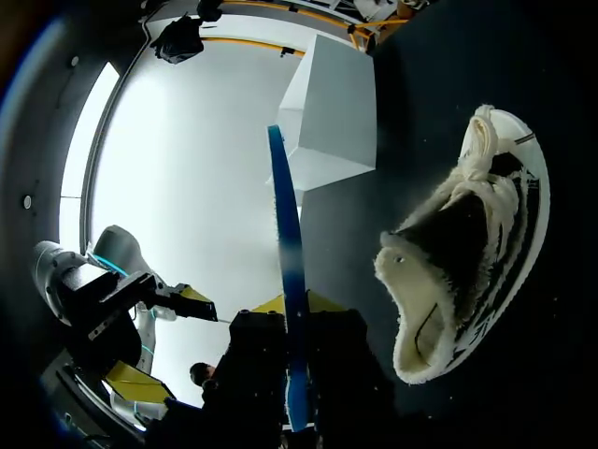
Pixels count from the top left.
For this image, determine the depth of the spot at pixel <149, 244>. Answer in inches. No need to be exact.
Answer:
47 in
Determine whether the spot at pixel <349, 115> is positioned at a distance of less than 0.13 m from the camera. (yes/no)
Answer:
no
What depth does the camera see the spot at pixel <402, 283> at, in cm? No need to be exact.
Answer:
14 cm
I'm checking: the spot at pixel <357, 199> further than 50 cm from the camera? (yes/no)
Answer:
no
